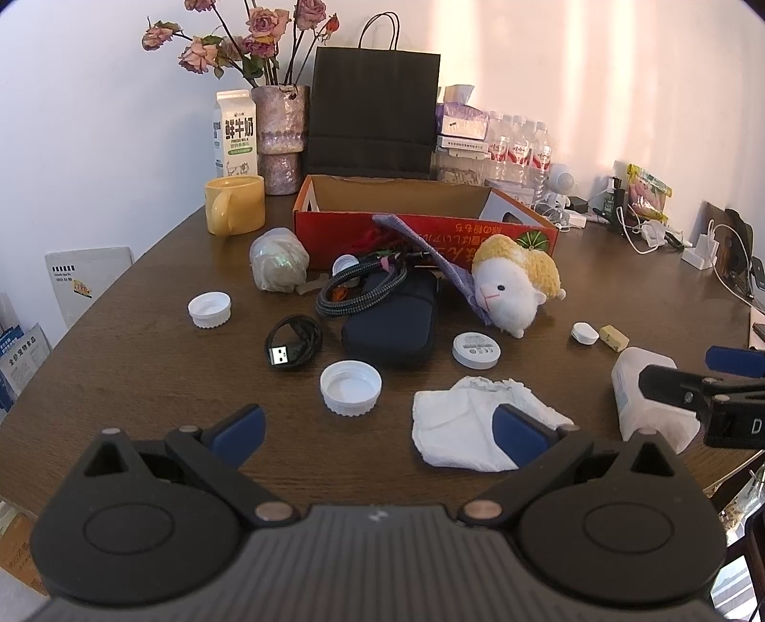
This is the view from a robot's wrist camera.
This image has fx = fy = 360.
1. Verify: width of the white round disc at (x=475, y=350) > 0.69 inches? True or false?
True.
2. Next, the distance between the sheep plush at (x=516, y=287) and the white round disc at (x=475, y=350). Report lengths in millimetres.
73 millimetres.
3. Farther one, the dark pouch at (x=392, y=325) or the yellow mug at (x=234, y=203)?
The yellow mug.
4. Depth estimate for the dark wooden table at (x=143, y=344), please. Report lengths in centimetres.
27 centimetres.
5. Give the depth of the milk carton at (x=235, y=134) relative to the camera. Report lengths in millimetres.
585 millimetres.
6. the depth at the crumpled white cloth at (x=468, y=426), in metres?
0.22 metres.
